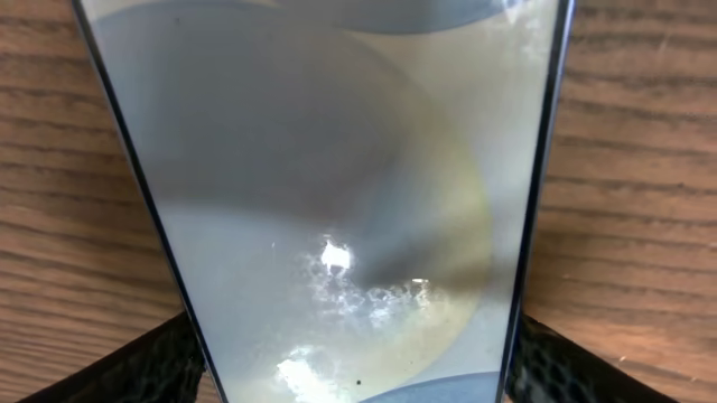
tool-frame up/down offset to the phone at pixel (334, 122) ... up by 0.06 m
